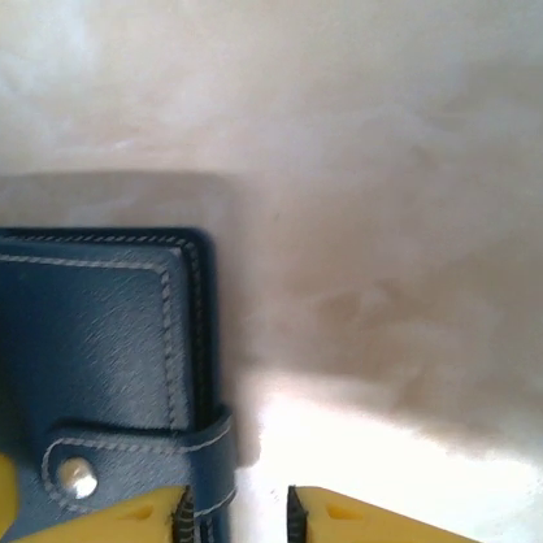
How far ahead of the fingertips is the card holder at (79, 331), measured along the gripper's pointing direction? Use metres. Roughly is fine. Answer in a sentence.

The along-axis distance from the fingertips to the card holder at (79, 331) works out to 0.03 m.

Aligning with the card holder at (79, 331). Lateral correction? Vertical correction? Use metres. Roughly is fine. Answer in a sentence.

Getting the TCP in line with the card holder at (79, 331) takes 0.03 m left and 0.02 m up.

